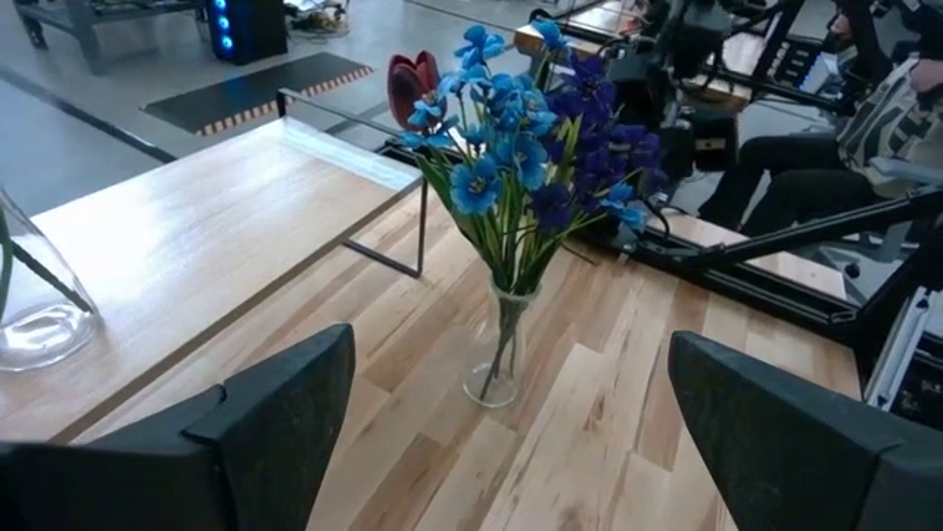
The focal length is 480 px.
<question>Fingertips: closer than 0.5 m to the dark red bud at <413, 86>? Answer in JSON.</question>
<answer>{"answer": true}</answer>
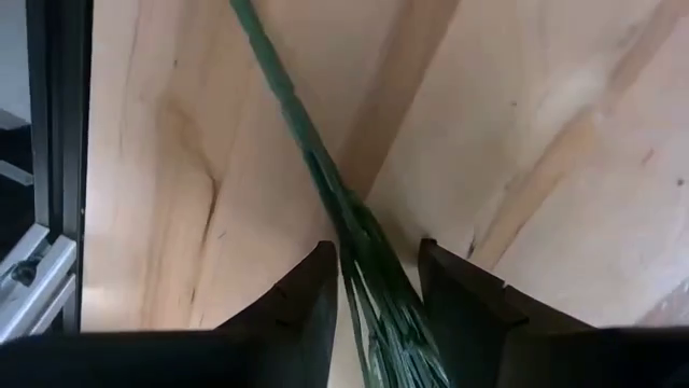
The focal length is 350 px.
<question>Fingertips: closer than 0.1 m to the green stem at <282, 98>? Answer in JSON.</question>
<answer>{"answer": true}</answer>
